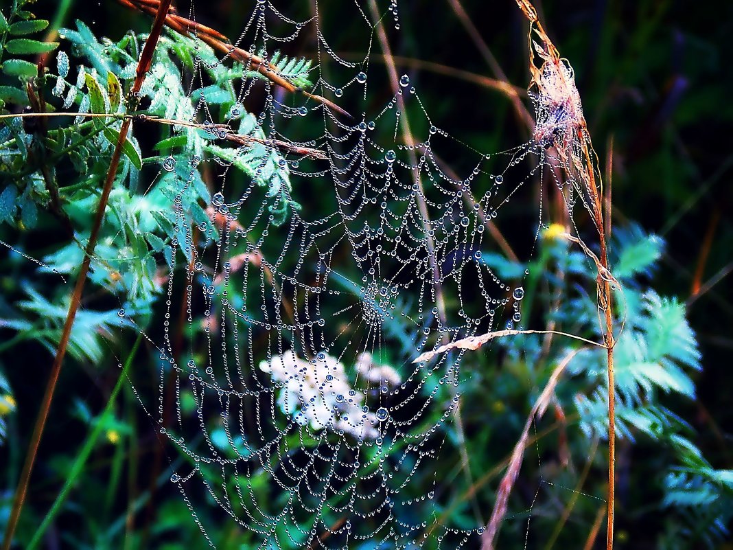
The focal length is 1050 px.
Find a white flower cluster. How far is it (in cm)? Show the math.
Position in the image: (330, 392)
Endpoints: (259, 367), (386, 408)
Apparent span = √((386 − 259)² + (408 − 367)²) = 133 px
Real span ≈ 5.6 cm
Distance from the camera = focal length × real span ÷ apparent span = 1050 × 5.6 ÷ 133 = 44.2 cm
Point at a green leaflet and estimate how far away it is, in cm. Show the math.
Position in the image: (29, 46)
Endpoints: (5, 46), (57, 46)
Apparent span = 57 − 5 = 52 px
Real span ≈ 1.6 cm
Distance from the camera = focal length × real span ÷ apparent span = 1050 × 1.6 ÷ 52 = 32.3 cm
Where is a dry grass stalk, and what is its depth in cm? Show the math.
Position in the image: (491, 336)
Endpoints: (412, 360), (604, 345)
Apparent span = √((604 − 412)² + (360 − 345)²) = 193 px
Real span ≈ 5.8 cm
Distance from the camera = focal length × real span ÷ apparent span = 1050 × 5.8 ÷ 193 = 31.6 cm
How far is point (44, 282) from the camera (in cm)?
51.5
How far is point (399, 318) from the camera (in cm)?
51.6
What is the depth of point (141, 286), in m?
0.340
